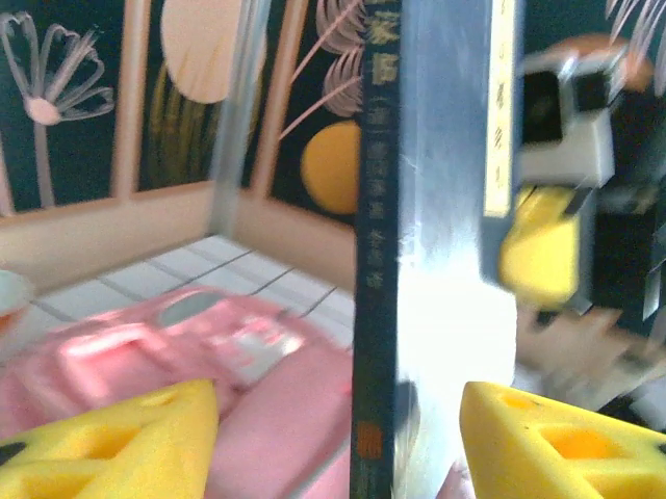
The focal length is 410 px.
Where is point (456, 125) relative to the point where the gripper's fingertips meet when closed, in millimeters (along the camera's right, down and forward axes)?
(30, -66, 10)

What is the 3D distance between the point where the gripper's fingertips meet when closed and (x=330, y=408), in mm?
364

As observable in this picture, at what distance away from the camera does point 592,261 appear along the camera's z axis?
0.212 m

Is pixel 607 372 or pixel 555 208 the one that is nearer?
pixel 555 208

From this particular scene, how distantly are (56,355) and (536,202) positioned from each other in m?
0.418

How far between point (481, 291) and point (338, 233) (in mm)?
723

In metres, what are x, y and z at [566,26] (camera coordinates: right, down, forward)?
(0.356, -0.340, 0.615)

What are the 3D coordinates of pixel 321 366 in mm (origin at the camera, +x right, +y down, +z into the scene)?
(-12, 134, 481)

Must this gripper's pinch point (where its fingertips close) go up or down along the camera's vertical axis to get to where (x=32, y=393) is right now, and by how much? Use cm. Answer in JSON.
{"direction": "down", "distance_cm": 8.8}

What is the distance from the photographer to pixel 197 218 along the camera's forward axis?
35.30 inches

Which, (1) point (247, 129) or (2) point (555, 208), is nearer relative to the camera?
(2) point (555, 208)

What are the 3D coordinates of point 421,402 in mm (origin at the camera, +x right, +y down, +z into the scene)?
(20, 33, 91)

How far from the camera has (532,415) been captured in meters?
0.074

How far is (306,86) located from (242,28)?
16.6 cm

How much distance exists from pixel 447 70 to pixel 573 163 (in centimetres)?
15.8

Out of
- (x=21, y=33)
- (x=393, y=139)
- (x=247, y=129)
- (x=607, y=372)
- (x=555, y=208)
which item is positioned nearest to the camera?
(x=393, y=139)

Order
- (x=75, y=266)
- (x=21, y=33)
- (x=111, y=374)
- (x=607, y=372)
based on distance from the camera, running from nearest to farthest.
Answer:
(x=111, y=374) < (x=21, y=33) < (x=75, y=266) < (x=607, y=372)

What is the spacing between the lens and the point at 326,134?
0.820 meters

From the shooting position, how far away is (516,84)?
0.163 meters

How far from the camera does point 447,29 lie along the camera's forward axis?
0.306 feet

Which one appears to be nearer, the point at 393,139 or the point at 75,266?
the point at 393,139

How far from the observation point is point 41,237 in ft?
1.902

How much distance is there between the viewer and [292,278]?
829 millimetres

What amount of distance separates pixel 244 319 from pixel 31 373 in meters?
0.233

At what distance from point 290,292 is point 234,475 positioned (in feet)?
1.457

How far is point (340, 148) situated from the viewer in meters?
0.816

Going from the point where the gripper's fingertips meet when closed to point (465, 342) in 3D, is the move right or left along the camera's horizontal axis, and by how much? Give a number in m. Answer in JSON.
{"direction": "right", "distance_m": 0.039}
